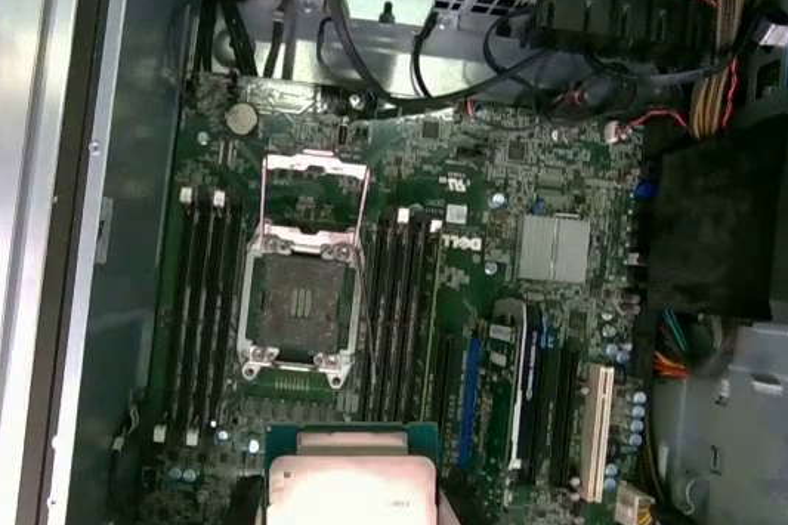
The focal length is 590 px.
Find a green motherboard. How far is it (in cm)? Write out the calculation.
Location: (426, 266)
Opposite edges: (159, 304), (631, 327)
Span in pixels = sqrt((631 - 159)^2 + (327 - 304)^2) = 473 px
Real span: about 30.9 cm
Depth = focal length * real span / span in pixels = 590 * 30.9 / 473 = 38.5 cm
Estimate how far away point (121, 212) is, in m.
0.29
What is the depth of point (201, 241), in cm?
37.5
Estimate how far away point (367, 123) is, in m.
0.38
